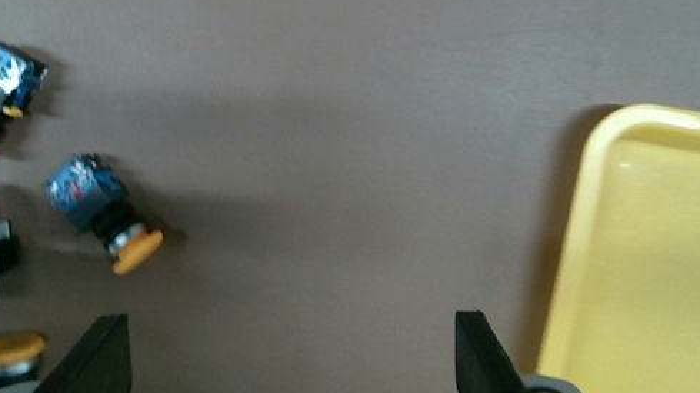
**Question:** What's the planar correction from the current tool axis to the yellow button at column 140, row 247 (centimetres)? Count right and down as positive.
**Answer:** -11.0, +4.5

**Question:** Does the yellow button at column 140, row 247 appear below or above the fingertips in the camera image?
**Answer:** above

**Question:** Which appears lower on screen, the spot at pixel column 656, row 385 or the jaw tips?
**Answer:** the spot at pixel column 656, row 385

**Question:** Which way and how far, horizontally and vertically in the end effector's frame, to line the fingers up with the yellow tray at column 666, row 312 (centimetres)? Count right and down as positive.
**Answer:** +23.7, +9.0

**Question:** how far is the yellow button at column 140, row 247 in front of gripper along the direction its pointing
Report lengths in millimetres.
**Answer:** 192

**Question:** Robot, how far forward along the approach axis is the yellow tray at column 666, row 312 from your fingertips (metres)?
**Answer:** 0.189

